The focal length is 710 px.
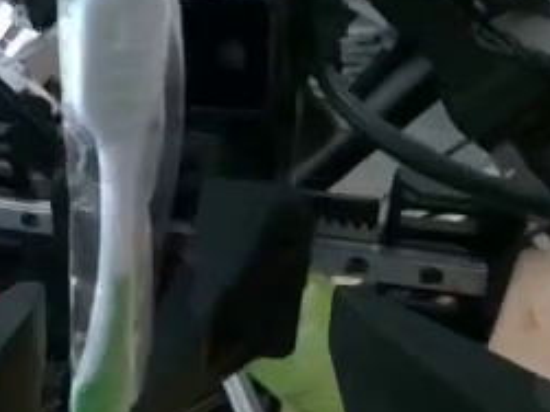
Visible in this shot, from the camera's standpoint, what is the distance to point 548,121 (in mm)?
663

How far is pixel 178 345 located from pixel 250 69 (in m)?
0.082

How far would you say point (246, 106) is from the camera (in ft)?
0.696

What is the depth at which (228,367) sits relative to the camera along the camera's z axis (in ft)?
0.652

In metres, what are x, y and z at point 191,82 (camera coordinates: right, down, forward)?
(-0.025, -0.036, 0.207)

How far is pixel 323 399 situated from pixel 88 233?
0.527 m

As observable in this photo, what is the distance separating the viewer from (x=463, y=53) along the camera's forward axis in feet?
2.040

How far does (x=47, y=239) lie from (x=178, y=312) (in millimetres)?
79

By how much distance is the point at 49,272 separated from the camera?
0.233 metres

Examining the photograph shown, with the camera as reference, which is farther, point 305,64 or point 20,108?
point 20,108

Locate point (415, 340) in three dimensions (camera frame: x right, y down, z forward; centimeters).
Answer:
(1.6, 1.6, 8.9)

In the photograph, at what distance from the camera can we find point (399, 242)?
218mm

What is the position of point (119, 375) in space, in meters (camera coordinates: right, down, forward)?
(-0.028, 0.031, 0.126)

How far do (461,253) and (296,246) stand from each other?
0.050 m

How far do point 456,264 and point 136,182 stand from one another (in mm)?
121

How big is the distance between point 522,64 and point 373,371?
57.9cm

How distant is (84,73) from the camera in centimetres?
11.1

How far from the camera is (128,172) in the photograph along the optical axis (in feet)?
0.376

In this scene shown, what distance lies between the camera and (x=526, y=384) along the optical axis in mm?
79
